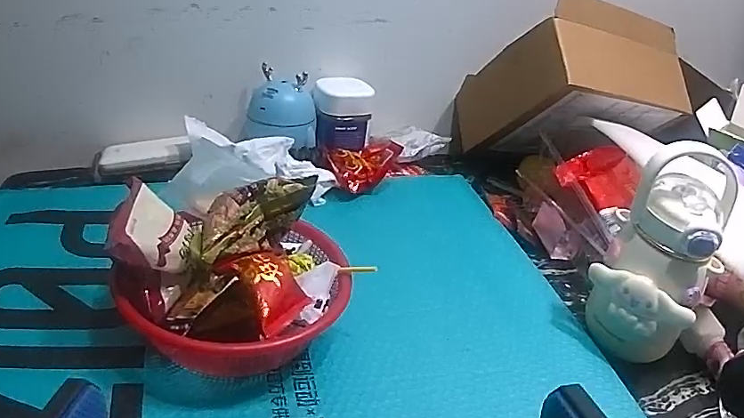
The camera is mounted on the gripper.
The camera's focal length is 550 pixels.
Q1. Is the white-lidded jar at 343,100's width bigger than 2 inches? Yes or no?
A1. yes

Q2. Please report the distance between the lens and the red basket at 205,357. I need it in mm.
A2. approx. 346 millimetres

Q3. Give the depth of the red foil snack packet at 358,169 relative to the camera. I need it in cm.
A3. approx. 62 centimetres

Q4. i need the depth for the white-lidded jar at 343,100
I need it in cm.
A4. approx. 64 centimetres

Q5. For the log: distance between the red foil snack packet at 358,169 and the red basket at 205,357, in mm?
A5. approx. 334 millimetres

